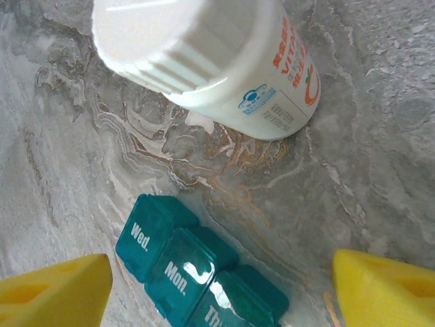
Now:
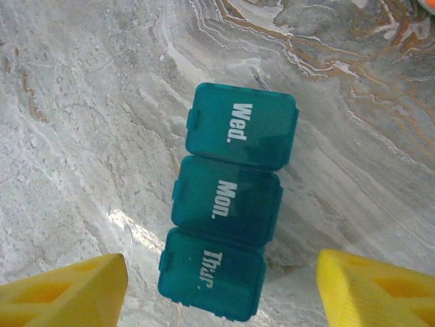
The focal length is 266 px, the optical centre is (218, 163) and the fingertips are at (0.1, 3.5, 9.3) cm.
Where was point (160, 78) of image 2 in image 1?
[107, 195]
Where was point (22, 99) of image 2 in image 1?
[48, 212]
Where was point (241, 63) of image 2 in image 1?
[146, 182]
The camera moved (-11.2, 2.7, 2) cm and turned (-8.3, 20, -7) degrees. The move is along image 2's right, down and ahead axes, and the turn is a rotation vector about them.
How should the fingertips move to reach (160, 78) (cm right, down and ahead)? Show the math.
Same point in image 1: (107, 195)
Lens distortion: small
Corrected for the turn = (107, 195) rotated by (8.3, -20, 7) degrees = (-28, 135)
Parallax in x = -28 - 160 = -188 px
Pixels from centre = -28 - 218 = -246 px
Depth = (focal length × move right - pixels from centre × move ahead) / parallax = (266 × (-11.2) - (-246) × 2) / (-188) = (-2979.2 - (-492)) / (-188) = -2487.2 / (-188) = 13.2 cm
Right of the camera = (x - centre x) × depth / focal length = (160 - 218) × 13.2 / 266 = -2.9 cm
Down from the camera = (y - centre y) × depth / focal length = (78 - 163) × 13.2 / 266 = -4.2 cm
Offset = (right, down, depth) - fingertips = (-2.9, -4.2, 13.2) - (0.1, 3.5, 9.3) = (-3.0, -7.7, 3.9) cm
Between the fingers? no
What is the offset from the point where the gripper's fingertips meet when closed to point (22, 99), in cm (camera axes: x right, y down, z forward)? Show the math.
Same point in image 1: (48, 212)
Lens distortion: small
Corrected for the turn = (48, 212) rotated by (8.3, -20, 7) degrees = (-130, 148)
Parallax in x = -130 - 22 = -152 px
Pixels from centre = -130 - 218 = -348 px
Depth = (focal length × move right - pixels from centre × move ahead) / parallax = (266 × (-11.2) - (-348) × 2) / (-152) = (-2979.2 - (-696)) / (-152) = -2283.2 / (-152) = 15.0 cm
Right of the camera = (x - centre x) × depth / focal length = (22 - 218) × 15.0 / 266 = -11.1 cm
Down from the camera = (y - centre y) × depth / focal length = (99 - 163) × 15.0 / 266 = -3.6 cm
Offset = (right, down, depth) - fingertips = (-11.1, -3.6, 15.0) - (0.1, 3.5, 9.3) = (-11.2, -7.1, 5.7) cm
Between the fingers? no
